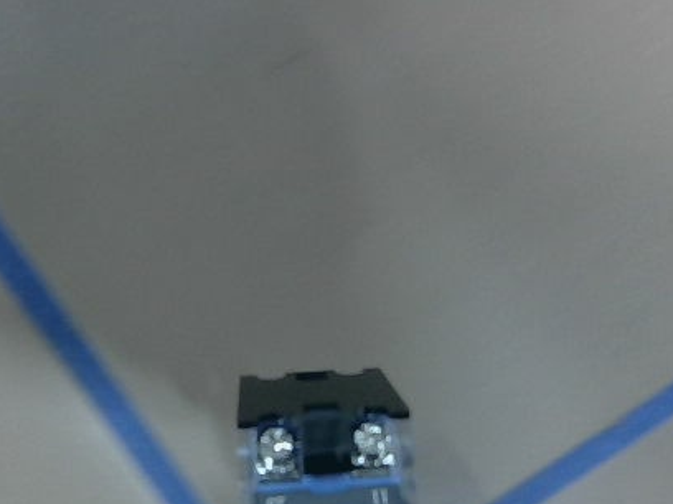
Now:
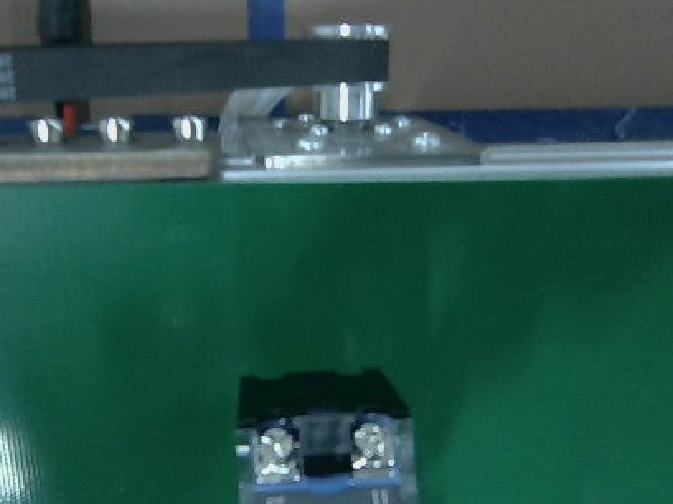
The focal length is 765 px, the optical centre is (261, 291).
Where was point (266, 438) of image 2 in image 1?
moved
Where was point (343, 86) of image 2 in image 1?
out of view
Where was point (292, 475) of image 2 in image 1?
moved
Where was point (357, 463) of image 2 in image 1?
moved
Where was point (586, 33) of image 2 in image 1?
out of view
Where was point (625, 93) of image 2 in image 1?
out of view
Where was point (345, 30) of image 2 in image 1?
out of view
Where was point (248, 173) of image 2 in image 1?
out of view
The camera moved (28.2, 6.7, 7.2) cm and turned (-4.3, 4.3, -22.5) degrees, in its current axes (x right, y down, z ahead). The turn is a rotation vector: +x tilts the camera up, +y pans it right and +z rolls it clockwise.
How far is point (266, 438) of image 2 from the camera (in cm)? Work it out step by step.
Match in image 1: it moved, so can't triangulate
Depth by eye ≈ 13.6 cm
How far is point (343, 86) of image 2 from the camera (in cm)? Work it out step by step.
Match in image 1: out of view, so can't triangulate
Depth by eye ≈ 17.3 cm
